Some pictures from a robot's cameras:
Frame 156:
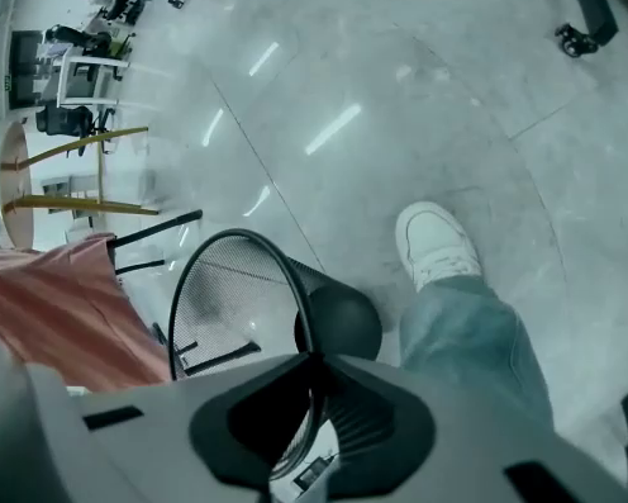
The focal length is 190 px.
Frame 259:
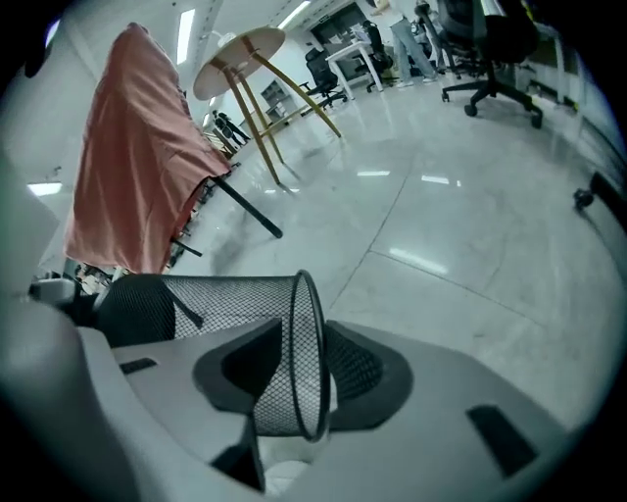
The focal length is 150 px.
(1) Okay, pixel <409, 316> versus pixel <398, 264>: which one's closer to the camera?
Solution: Pixel <409, 316>.
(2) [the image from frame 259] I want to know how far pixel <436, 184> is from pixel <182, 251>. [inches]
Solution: 79.0 inches.
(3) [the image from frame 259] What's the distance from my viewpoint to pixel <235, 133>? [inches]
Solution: 141.8 inches.
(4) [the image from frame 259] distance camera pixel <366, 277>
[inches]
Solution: 11.3 inches.
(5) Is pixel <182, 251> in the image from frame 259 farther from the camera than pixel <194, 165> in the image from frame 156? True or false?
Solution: True.
